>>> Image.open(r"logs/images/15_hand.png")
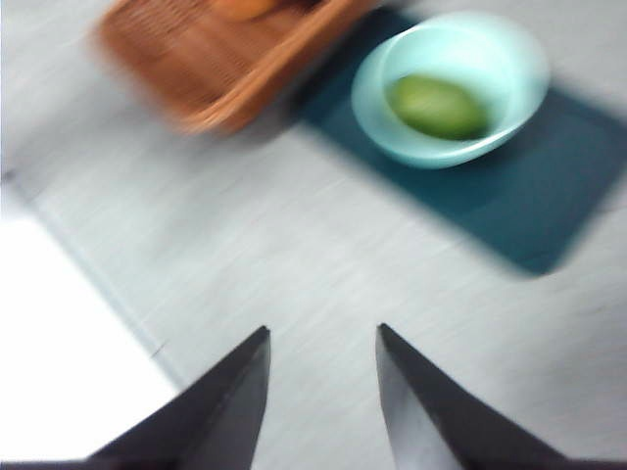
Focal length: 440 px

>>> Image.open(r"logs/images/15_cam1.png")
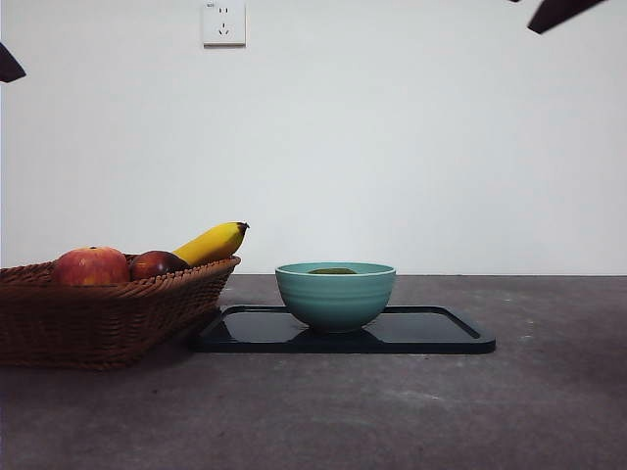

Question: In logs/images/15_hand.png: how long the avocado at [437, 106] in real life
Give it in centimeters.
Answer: 8.6 cm.

